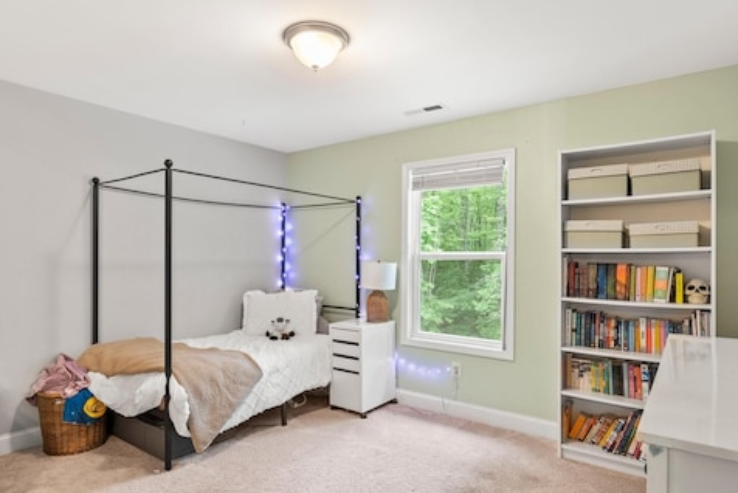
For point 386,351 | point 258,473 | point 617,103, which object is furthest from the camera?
point 386,351

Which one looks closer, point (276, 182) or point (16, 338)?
point (16, 338)

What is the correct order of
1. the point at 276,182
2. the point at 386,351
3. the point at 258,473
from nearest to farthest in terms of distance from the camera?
the point at 258,473 < the point at 386,351 < the point at 276,182

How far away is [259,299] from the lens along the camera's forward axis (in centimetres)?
430

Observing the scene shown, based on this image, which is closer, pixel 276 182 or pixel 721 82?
pixel 721 82

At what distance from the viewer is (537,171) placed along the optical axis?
11.5ft

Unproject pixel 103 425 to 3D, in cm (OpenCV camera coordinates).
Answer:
(-182, 122, 310)

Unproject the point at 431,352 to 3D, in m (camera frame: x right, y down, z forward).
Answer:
(0.52, 0.90, 3.95)

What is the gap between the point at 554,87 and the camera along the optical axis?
126 inches

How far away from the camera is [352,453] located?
3.01 meters

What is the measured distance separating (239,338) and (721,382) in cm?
336

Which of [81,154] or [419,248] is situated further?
[419,248]

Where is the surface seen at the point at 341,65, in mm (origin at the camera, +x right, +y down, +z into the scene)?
(-162, -1033, 2804)

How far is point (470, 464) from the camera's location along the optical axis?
9.44ft

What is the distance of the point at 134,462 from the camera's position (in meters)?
2.81

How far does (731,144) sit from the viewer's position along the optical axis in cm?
282

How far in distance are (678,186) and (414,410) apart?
2.46 m

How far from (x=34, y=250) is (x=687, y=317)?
4.13 meters

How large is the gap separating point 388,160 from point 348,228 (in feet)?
2.41

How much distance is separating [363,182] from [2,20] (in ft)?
9.11

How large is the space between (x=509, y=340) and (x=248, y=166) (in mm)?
2845

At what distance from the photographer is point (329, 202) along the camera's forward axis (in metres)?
4.66

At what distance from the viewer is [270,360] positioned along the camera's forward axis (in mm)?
3389
